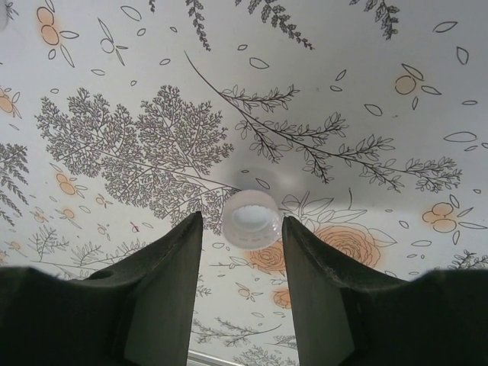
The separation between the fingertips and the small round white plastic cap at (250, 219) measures 6 millimeters.
